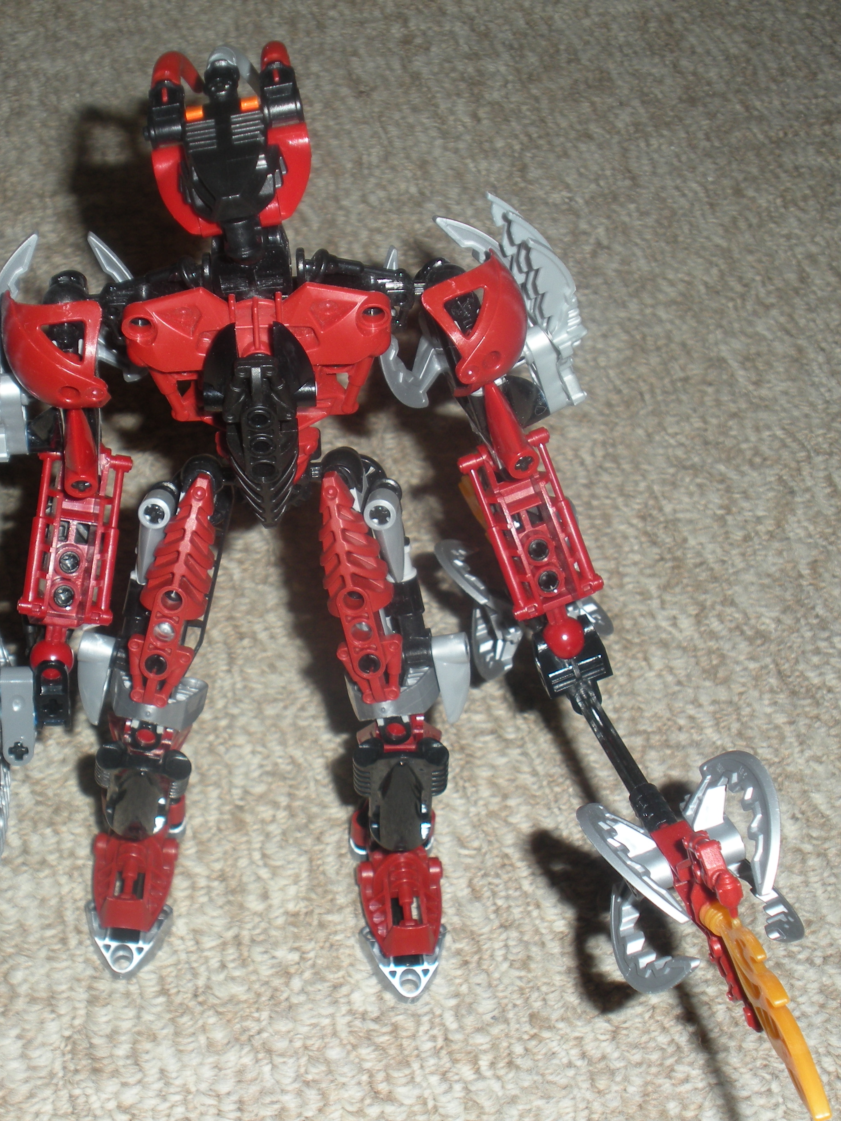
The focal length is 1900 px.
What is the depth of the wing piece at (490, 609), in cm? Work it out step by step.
Edge pixels: (451, 539), (498, 677)
Physical span ≈ 3.9 cm
Apparent span = √((498 − 451)² + (677 − 539)²) = 146 px
Distance = focal length × physical span ÷ apparent span = 1900 × 3.9 ÷ 146 = 50.8 cm
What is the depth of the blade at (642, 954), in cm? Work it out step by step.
Edge pixels: (612, 888), (691, 971)
Physical span ≈ 2.7 cm
Apparent span = √((691 − 612)² + (971 − 888)²) = 115 px
Distance = focal length × physical span ÷ apparent span = 1900 × 2.7 ÷ 115 = 44.6 cm
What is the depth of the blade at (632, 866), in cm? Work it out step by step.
Edge pixels: (579, 807), (689, 918)
Physical span ≈ 3.6 cm
Apparent span = √((689 − 579)² + (918 − 807)²) = 156 px
Distance = focal length × physical span ÷ apparent span = 1900 × 3.6 ÷ 156 = 43.8 cm
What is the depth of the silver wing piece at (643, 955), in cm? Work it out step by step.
Edge pixels: (611, 890), (689, 973)
Physical span ≈ 2.7 cm
Apparent span = √((689 − 611)² + (973 − 890)²) = 114 px
Distance = focal length × physical span ÷ apparent span = 1900 × 2.7 ÷ 114 = 45.0 cm
